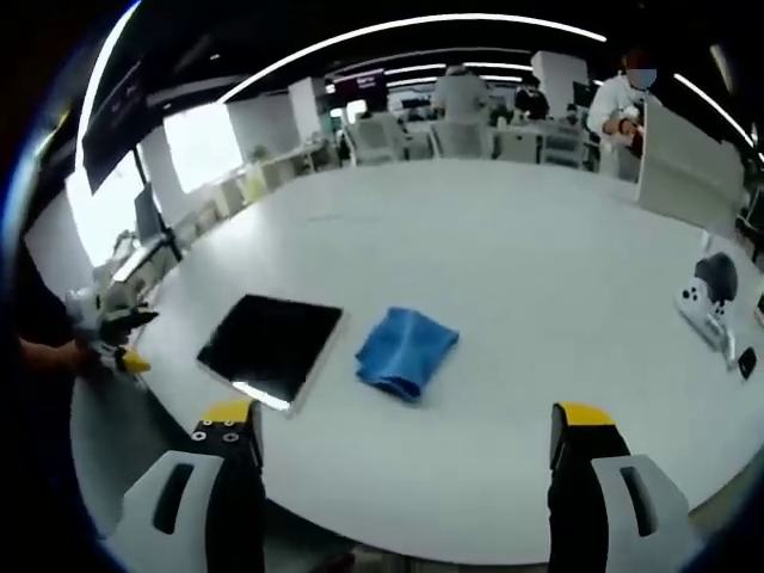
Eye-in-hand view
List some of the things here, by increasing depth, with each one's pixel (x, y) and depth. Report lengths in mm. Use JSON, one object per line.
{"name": "blue cloth", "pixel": [401, 353], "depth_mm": 248}
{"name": "black tablet", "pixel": [267, 349], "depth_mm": 302}
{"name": "white office chair", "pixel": [475, 140], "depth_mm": 1583}
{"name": "white office chair", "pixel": [371, 141], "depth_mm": 1948}
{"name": "computer monitor", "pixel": [370, 86], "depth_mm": 2140}
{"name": "white office chair", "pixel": [511, 145], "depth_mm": 2142}
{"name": "white office chair", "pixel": [209, 216], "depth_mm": 3683}
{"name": "white office chair", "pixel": [229, 201], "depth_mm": 3696}
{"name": "computer monitor", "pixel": [416, 103], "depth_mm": 5005}

